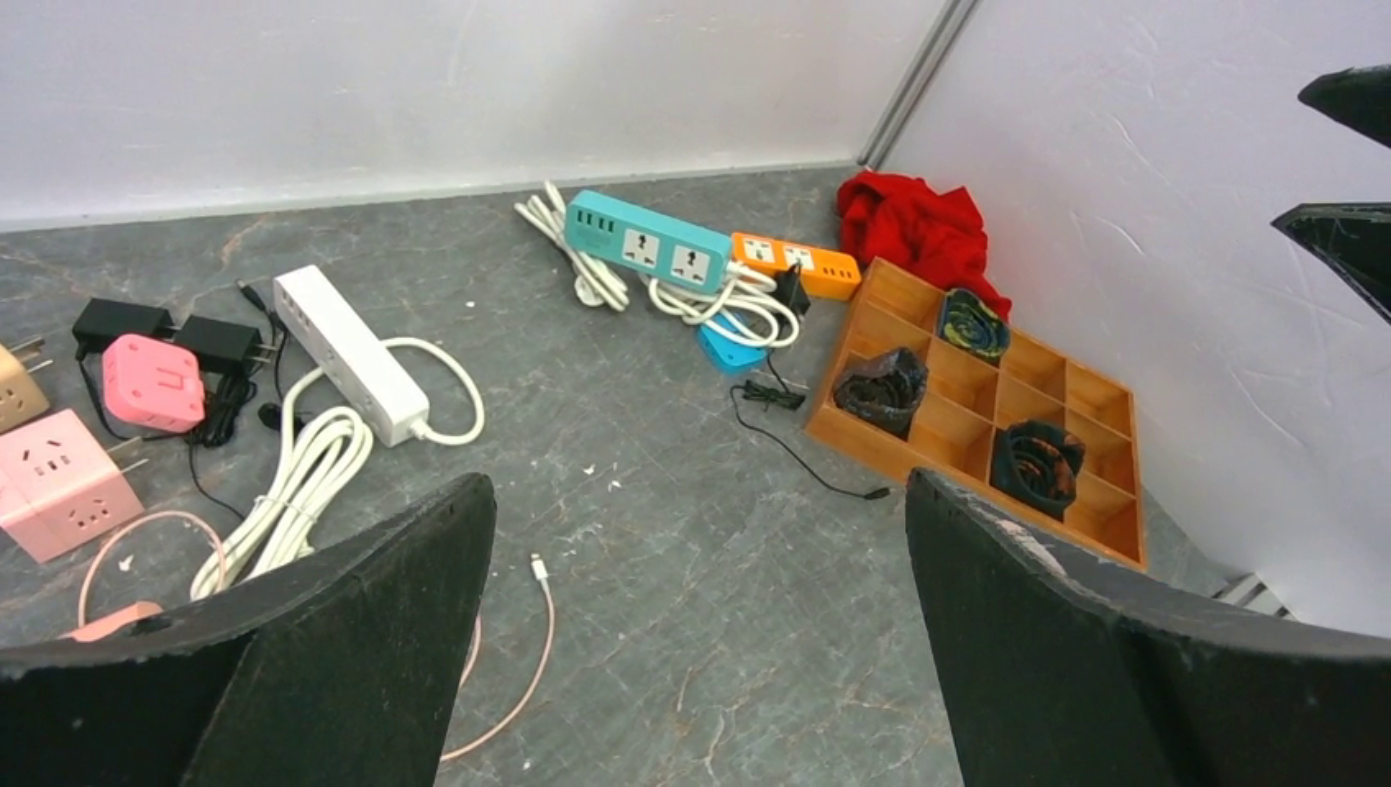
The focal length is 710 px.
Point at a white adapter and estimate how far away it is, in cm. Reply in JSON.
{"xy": [369, 376], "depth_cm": 52.4}
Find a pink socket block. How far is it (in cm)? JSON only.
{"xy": [151, 377], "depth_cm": 48.0}
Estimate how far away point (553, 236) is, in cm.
71.9
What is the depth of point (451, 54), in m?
0.65
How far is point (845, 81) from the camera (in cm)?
93.0
